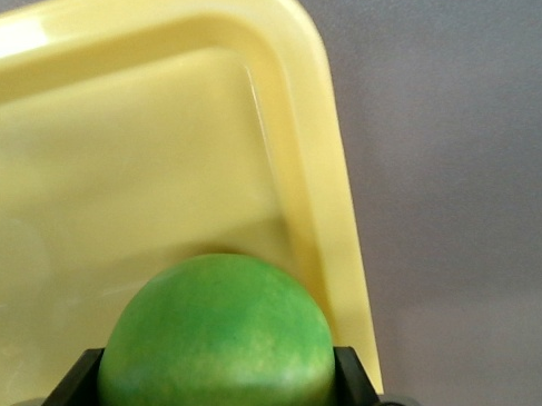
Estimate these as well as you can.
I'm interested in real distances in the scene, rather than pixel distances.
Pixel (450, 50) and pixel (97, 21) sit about 12.0 centimetres from each other.
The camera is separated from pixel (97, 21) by 11.9 centimetres.
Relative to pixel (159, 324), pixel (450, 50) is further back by 3.5 centimetres.
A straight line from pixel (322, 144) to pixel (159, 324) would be 7.3 centimetres long.
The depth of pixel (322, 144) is 13.7 centimetres.
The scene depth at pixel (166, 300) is 12.9 centimetres.
